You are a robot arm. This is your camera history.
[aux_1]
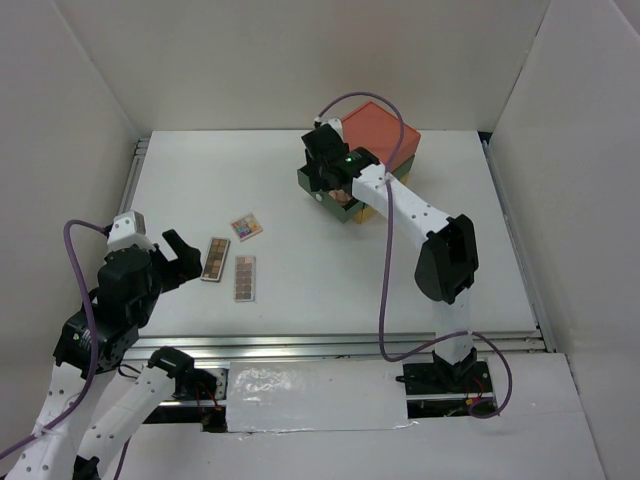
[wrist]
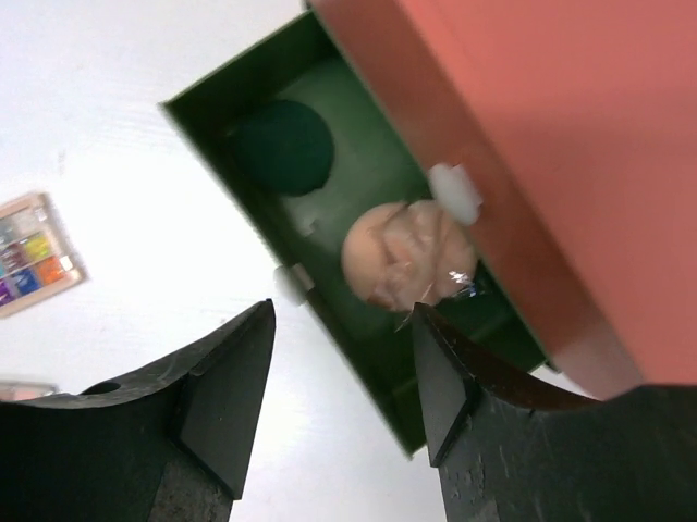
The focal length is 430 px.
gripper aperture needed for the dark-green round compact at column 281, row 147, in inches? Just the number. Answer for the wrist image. 2.1
